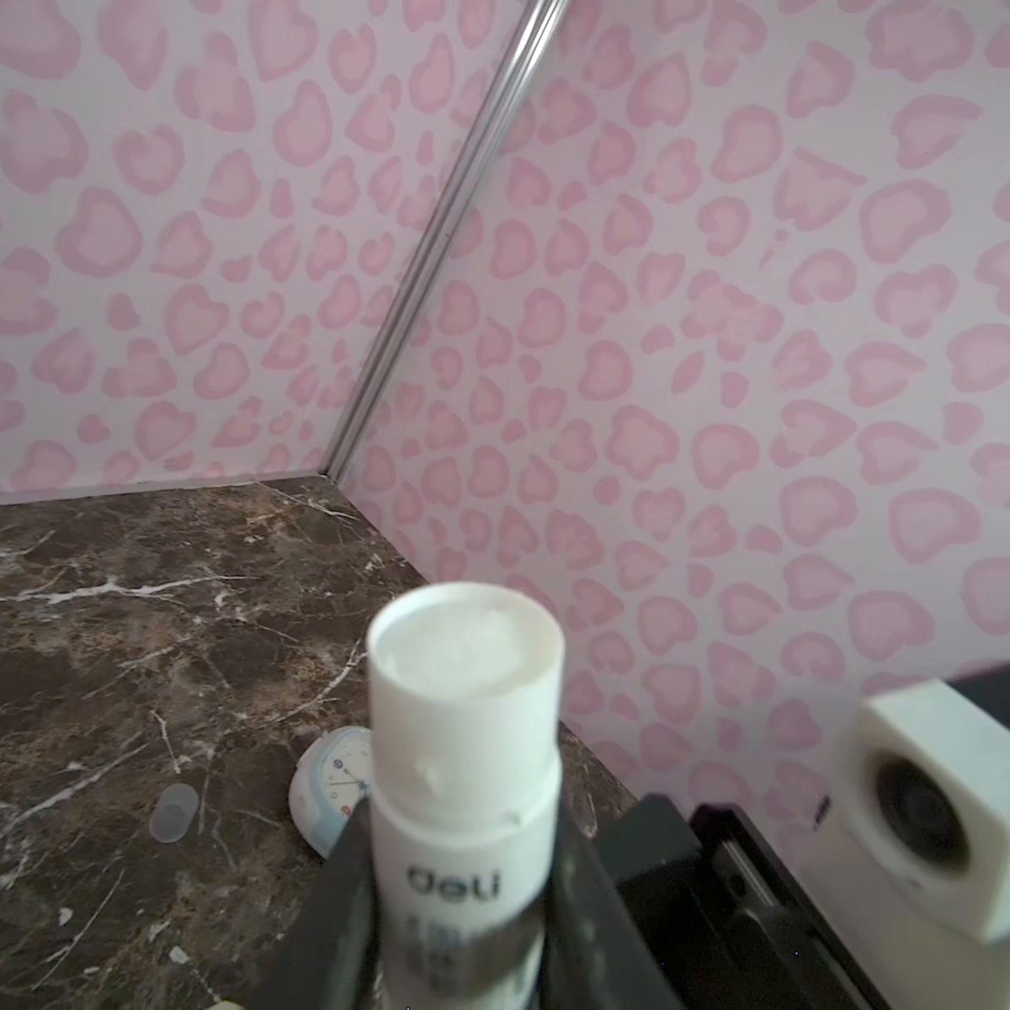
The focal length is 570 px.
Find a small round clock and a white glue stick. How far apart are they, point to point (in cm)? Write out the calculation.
Small round clock: at (330, 784), depth ≈ 44.4 cm
White glue stick: at (465, 643), depth ≈ 6.8 cm
Gap across the image ≈ 21.5 cm
Depth gap = 44.4 − 6.8 = 37.6 cm
Total distance = √(gap across the image² + depth gap²) = √(21.5² + 37.6²) = 43.3 cm
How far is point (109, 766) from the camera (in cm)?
39.9
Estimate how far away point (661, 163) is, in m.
0.657
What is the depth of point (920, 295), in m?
0.554
